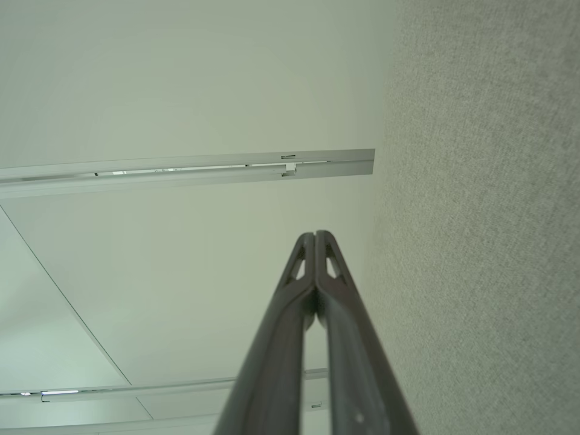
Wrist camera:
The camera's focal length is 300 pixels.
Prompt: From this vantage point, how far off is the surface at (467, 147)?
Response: 7.3 inches

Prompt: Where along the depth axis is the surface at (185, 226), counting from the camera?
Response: 32.1 inches

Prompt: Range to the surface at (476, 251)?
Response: 7.3 inches

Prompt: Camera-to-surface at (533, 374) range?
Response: 5.8 inches

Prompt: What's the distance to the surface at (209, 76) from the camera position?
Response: 24.7 inches

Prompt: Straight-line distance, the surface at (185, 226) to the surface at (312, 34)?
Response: 21.8 inches

